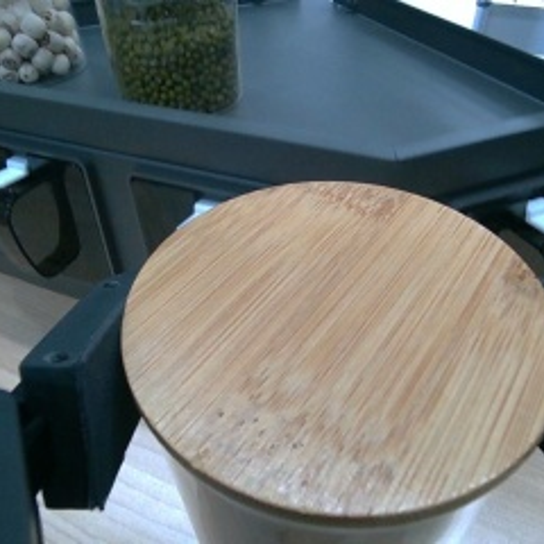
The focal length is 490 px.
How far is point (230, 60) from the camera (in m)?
0.24
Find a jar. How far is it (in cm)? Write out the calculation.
Location: (171, 37)
Opposite edges: (109, 56), (236, 56)
Span in the image = 236 - 109 = 127 px
True span ~ 5.9 cm
Distance from the camera = focal length * true span / span in the image = 490 * 5.9 / 127 = 22.8 cm
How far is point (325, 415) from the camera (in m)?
0.06
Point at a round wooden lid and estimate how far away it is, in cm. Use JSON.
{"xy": [343, 357], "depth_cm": 6.9}
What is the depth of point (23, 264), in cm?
25.8
